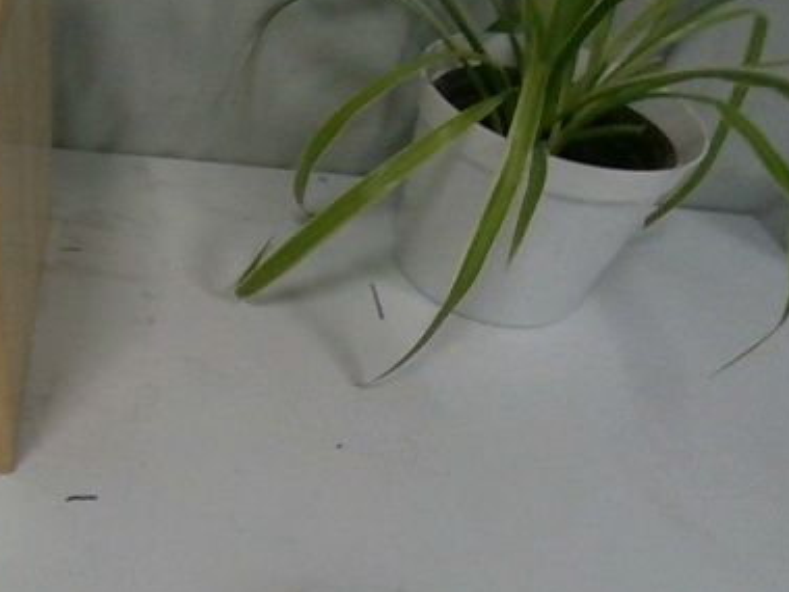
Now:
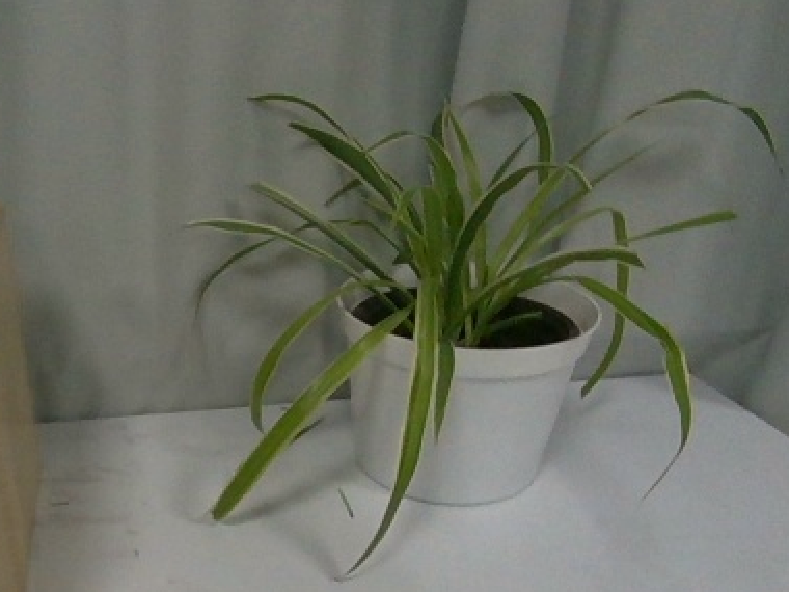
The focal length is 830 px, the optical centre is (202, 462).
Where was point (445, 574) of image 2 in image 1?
[468, 397]
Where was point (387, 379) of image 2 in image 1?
[457, 174]
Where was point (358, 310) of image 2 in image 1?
[439, 83]
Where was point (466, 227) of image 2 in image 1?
[597, 6]
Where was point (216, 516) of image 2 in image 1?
[241, 293]
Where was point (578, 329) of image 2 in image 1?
[676, 157]
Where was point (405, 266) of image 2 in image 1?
[502, 37]
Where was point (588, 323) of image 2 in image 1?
[690, 152]
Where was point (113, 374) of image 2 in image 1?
[144, 106]
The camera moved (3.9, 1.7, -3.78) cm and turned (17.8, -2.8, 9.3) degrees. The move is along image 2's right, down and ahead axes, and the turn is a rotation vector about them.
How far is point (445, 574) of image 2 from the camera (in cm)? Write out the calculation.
In image 1: (468, 397)
Lens distortion: small
Without the rotation = (468, 397) rotated by (-17.8, 2.8, -9.3) degrees = (525, 611)
Shift in x = 525 - 445 = 80 px
Pixels from centre = 525 - 202 = 323 px
Depth = (focal length × move right - pixels from centre × move ahead) / shift = (830 × 3.9 - 323 × (-3.78)) / 80 = (3237 - (-1220.94)) / 80 = 4457.94 / 80 = 55.7 cm
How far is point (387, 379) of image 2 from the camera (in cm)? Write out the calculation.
In image 1: (457, 174)
Lens distortion: small
Without the rotation = (457, 174) rotated by (-17.8, 2.8, -9.3) degrees = (457, 401)
Shift in x = 457 - 387 = 70 px
Pixels from centre = 457 - 202 = 255 px
Depth = (focal length × move right - pixels from centre × move ahead) / shift = (830 × 3.9 - 255 × (-3.78)) / 70 = (3237 - (-963.9)) / 70 = 4200.9 / 70 = 60.0 cm
